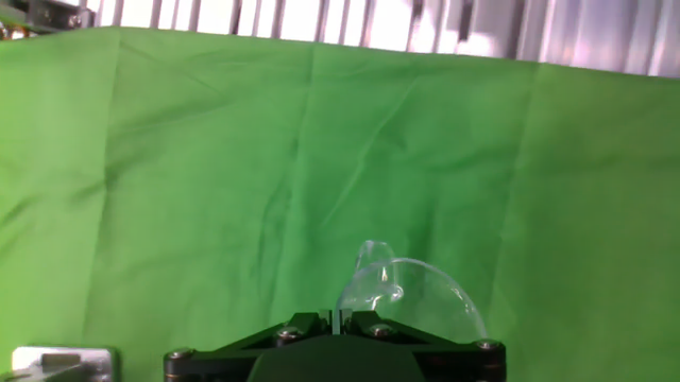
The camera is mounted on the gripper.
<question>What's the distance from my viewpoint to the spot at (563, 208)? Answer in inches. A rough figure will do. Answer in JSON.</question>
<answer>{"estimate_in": 15}</answer>
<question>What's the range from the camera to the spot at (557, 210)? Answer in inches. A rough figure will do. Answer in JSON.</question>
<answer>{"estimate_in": 15}</answer>
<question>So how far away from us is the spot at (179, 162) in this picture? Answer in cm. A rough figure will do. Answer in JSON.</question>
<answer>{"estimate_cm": 44}</answer>
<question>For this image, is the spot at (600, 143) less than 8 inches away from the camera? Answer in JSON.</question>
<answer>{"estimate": false}</answer>
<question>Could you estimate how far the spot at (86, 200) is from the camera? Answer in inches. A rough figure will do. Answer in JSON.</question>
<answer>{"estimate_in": 18}</answer>
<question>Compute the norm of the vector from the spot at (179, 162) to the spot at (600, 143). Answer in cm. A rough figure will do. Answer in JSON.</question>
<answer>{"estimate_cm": 35}</answer>
